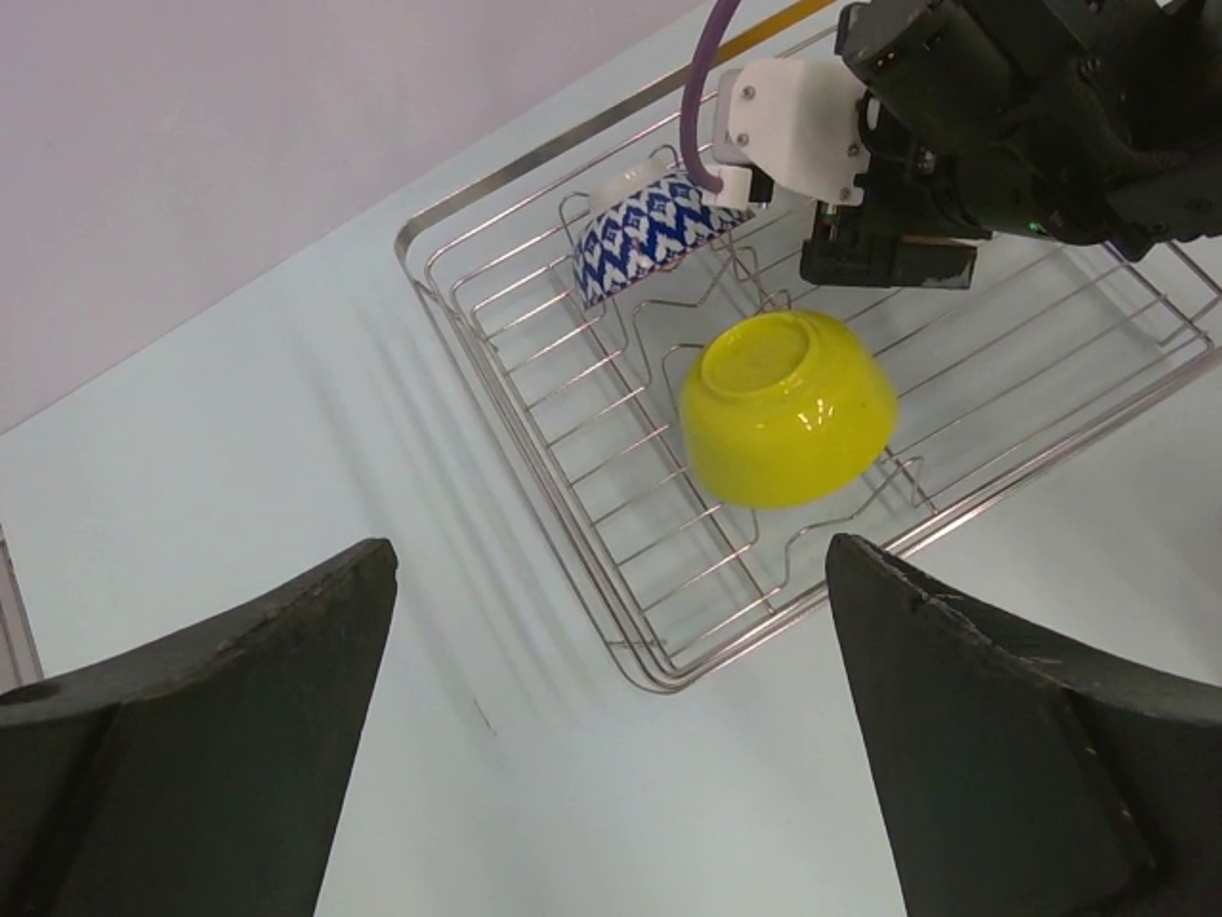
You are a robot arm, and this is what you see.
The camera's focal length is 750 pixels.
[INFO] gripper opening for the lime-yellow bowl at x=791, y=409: 10.3 cm
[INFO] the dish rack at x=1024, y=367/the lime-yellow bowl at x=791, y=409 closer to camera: the lime-yellow bowl
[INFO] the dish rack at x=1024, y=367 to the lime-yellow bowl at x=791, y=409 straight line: 20.4 cm
